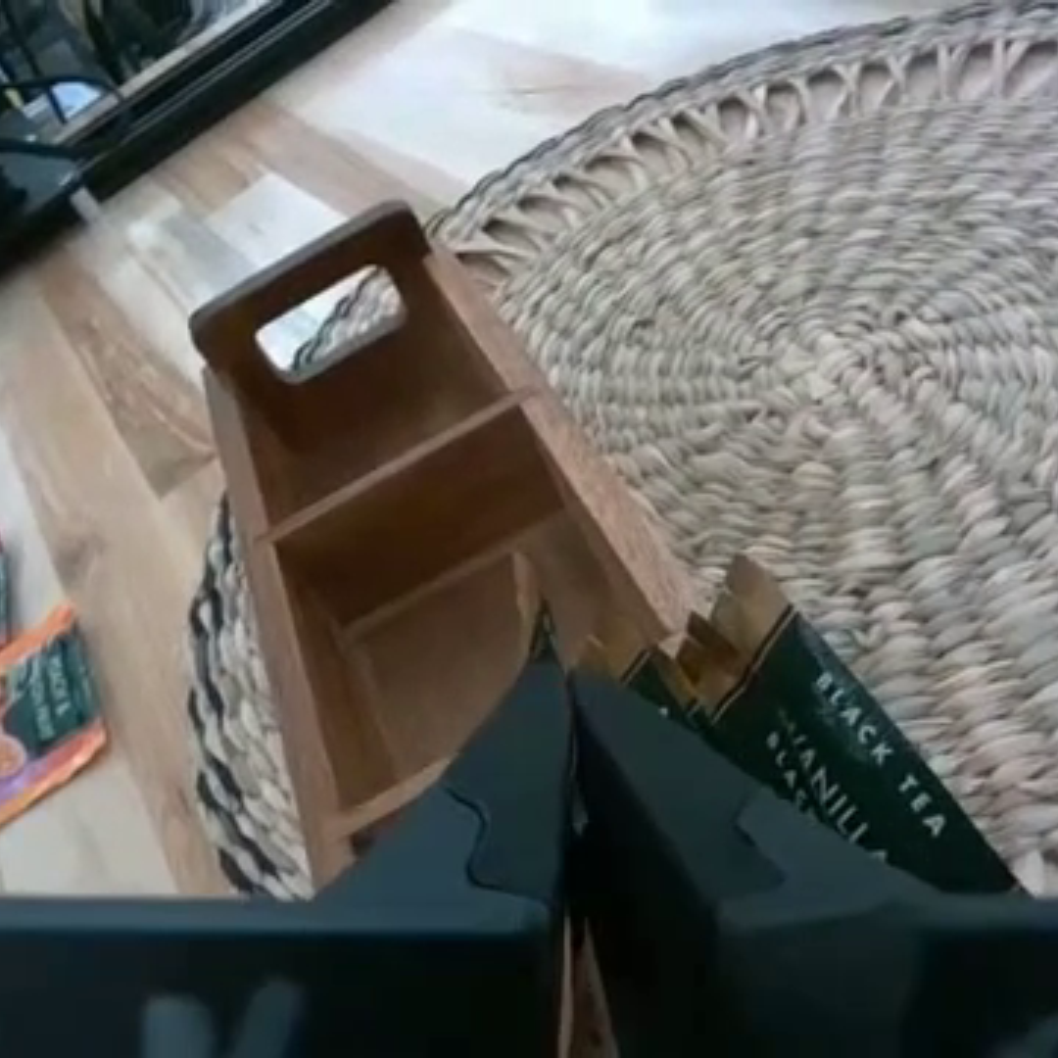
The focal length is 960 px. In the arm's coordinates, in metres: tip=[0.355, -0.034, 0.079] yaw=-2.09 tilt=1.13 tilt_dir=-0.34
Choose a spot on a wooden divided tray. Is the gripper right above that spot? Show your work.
Wooden divided tray: pixel (427, 498)
Going straight down, the gripper lands at: (706, 951)
Offset right in the picture ≈ -0.042 m
Offset up in the picture ≈ 0.094 m
Picture right, in the arm's axes = (cos(yaw), sin(yaw)) = (cos(-2.09), sin(-2.09)) = (-0.496, -0.868)
Picture up, in the arm's axes = (-sin(yaw), cos(yaw)) = (0.868, -0.496)
Move = offset right * picture right + offset up * picture up = -0.042 * (-0.496, -0.868) + 0.094 * (0.868, -0.496) = (0.102, -0.010) m
Target = tip + move = (0.355, -0.034) + (0.102, -0.010) = (0.457, -0.044) m
Length of the move = sqrt(0.102^2 + (-0.010)^2) = 0.102 m
Lined up (within 0.02 m)? 0.102 >= 0.02, so no
